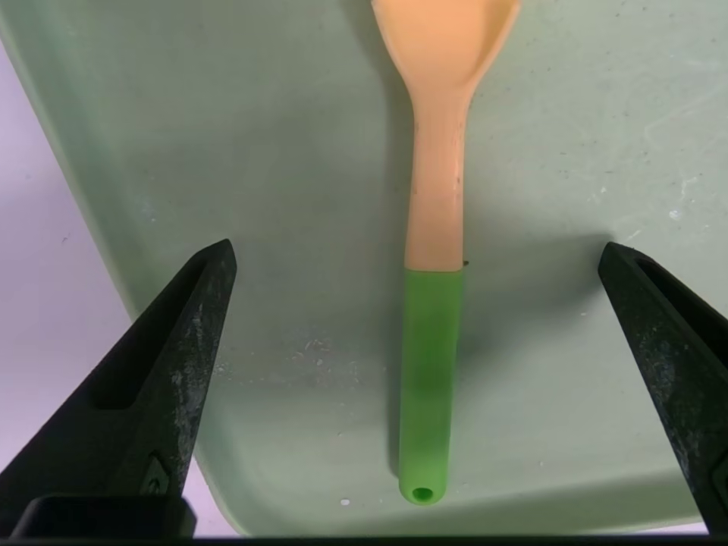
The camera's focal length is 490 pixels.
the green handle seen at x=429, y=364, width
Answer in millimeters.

14 millimeters

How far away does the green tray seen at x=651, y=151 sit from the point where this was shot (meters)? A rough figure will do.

0.12 meters

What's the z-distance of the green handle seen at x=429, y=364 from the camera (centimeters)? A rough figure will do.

13 centimeters

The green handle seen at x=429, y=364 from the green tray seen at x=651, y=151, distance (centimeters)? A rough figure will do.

8 centimeters

